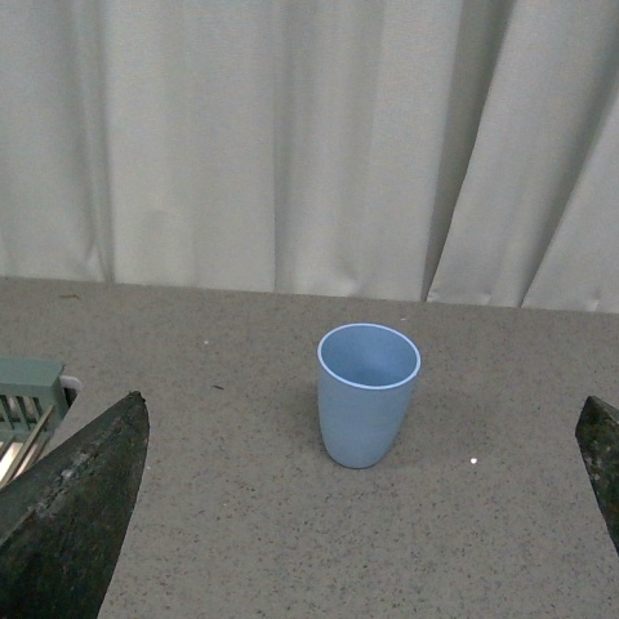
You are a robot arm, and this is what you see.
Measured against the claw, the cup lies right.
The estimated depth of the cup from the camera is 0.439 m.
